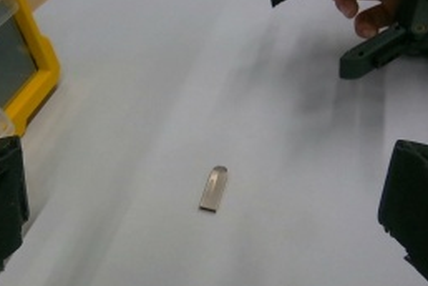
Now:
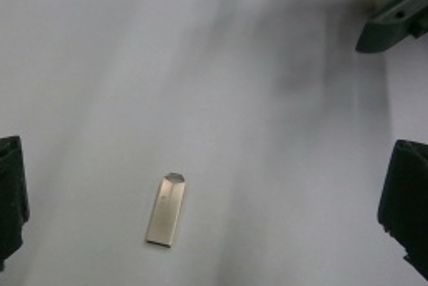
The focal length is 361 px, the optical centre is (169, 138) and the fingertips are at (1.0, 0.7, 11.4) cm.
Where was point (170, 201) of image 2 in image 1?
[217, 183]
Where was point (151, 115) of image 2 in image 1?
[205, 128]
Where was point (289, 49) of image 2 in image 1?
[308, 82]
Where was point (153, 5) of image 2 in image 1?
[208, 54]
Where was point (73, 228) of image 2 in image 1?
[148, 200]
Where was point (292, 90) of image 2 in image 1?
[309, 111]
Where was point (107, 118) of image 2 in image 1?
[173, 130]
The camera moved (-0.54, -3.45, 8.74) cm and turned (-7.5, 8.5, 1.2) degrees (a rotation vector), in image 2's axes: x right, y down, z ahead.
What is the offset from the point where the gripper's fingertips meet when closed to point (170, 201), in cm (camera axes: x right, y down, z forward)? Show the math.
In image 1: (217, 183)
Lens distortion: small
Corrected for the turn = (217, 183) rotated by (7.5, -8.5, -1.2) degrees = (163, 135)
Parallax in y = 135 - 201 = -66 px
Pixels from centre = 135 - 138 = -3 px
Depth = (focal length · move down - pixels from centre · move ahead) / parallax = (361 · (-3.45) - (-3) · 8.74) / (-66) = (-1245.45 - (-26.22)) / (-66) = -1219.23 / (-66) = 18.5 cm
Right of the camera = (x - centre x) · depth / focal length = (170 - 169) · 18.5 / 361 = 0.1 cm
Down from the camera = (y - centre y) · depth / focal length = (201 - 138) · 18.5 / 361 = 3.2 cm
Offset = (right, down, depth) - fingertips = (0.1, 3.2, 18.5) - (1.0, 0.7, 11.4) = (-0.9, 2.5, 7.1) cm
Would the fingertips close on that exact spot? no
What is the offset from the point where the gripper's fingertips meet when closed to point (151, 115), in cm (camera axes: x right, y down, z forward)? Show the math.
In image 1: (205, 128)
Lens distortion: small
Corrected for the turn = (205, 128) rotated by (7.5, -8.5, -1.2) degrees = (151, 80)
Parallax in y = 80 - 115 = -35 px
Pixels from centre = 80 - 138 = -58 px
Depth = (focal length · move down - pixels from centre · move ahead) / parallax = (361 · (-3.45) - (-58) · 8.74) / (-35) = (-1245.45 - (-506.92)) / (-35) = -738.53 / (-35) = 21.1 cm
Right of the camera = (x - centre x) · depth / focal length = (151 - 169) · 21.1 / 361 = -1.1 cm
Down from the camera = (y - centre y) · depth / focal length = (115 - 138) · 21.1 / 361 = -1.3 cm
Offset = (right, down, depth) - fingertips = (-1.1, -1.3, 21.1) - (1.0, 0.7, 11.4) = (-2.1, -2.0, 9.7) cm
Would the fingertips close on that exact spot? no
